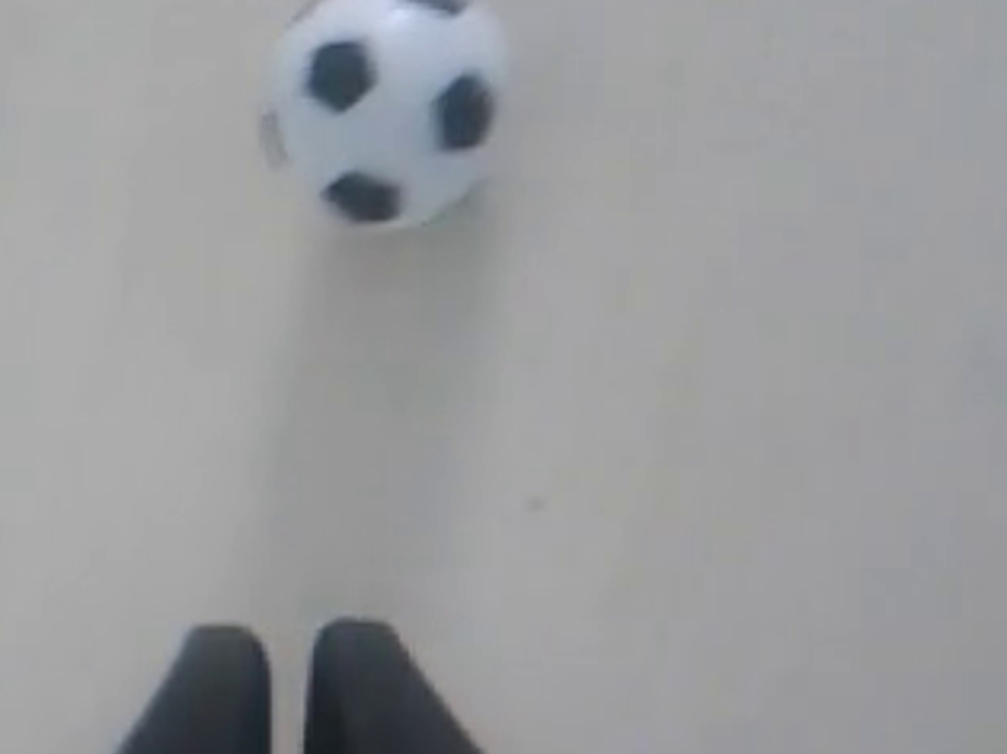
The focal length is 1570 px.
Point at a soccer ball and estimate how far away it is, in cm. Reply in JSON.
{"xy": [385, 75], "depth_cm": 20.3}
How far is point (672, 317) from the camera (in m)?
0.220
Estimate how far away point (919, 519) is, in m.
0.205
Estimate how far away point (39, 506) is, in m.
0.266
